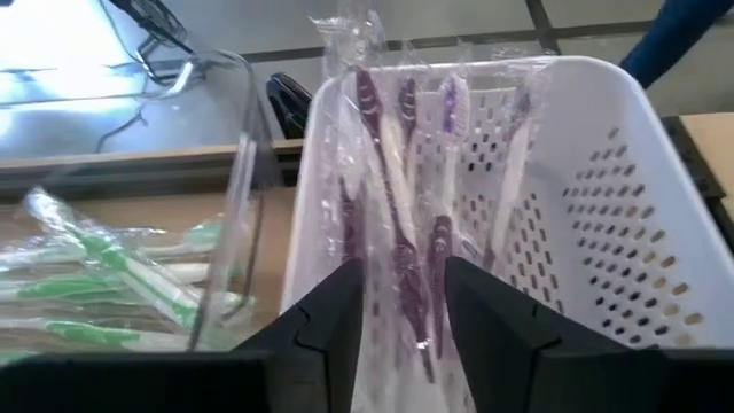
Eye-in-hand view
Q: Relative to my gripper, is the white perforated basket at pixel [621, 259] on the left or the right?
A: Right
Q: Is the white perforated basket at pixel [621, 259] still farther away than 3 centimetres along the line the tool tip is pointing?
A: Yes
